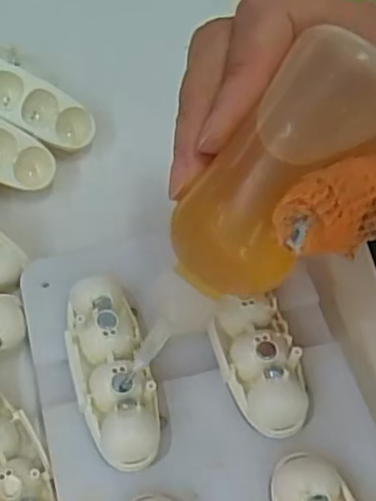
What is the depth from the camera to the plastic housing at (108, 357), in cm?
21.0
